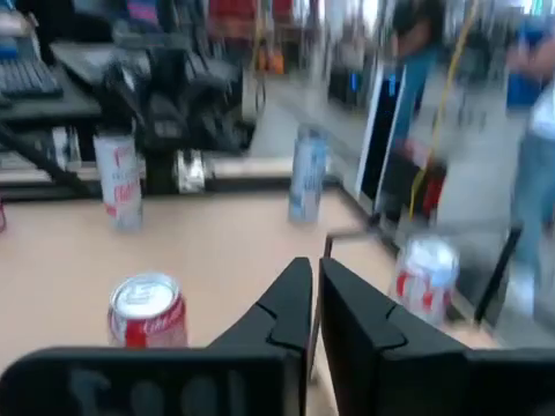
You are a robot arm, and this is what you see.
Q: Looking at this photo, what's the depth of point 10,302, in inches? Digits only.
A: 18
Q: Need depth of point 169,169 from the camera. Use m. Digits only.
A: 0.71
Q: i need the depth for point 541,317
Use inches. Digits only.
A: 69
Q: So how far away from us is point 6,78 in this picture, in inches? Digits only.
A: 43
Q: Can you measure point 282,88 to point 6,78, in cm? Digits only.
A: 480
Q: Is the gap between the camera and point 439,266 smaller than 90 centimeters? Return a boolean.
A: True
